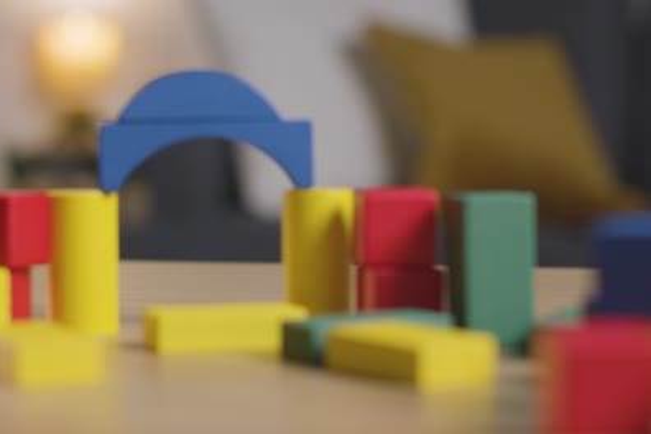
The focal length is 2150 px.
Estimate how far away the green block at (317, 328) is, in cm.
68.3
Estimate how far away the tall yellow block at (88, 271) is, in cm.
74.9
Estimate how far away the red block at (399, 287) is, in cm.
73.3
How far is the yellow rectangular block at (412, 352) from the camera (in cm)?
64.0
